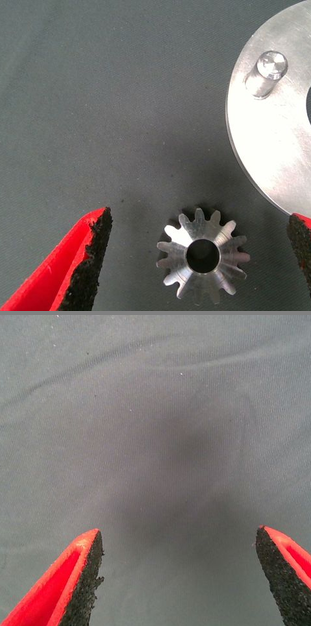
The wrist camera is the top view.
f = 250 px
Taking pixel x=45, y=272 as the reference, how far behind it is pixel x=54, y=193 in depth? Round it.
8 centimeters
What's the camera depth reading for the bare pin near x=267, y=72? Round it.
11 centimeters
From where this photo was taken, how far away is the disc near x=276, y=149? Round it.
13 centimeters
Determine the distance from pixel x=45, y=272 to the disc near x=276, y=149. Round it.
12 centimeters
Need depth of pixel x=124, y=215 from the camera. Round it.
14 centimeters
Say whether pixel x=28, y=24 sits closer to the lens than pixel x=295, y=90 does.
No
